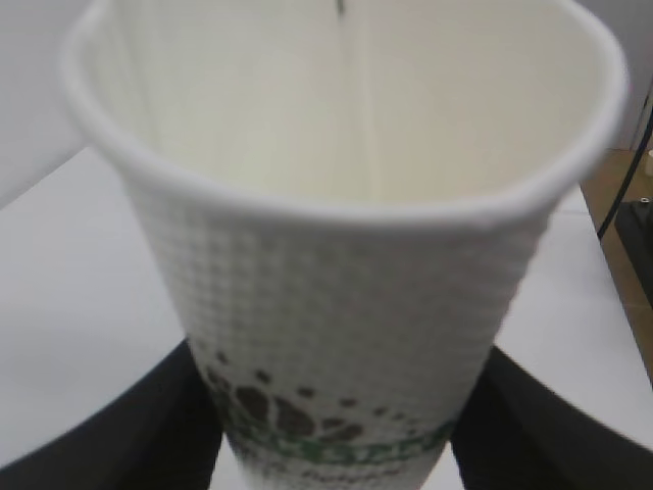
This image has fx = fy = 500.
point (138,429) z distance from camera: 7.6 cm
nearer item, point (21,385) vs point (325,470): point (325,470)
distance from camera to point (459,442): 10.6 cm
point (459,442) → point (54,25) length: 65.6 cm
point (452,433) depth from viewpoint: 11.1 cm
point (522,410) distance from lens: 8.0 cm
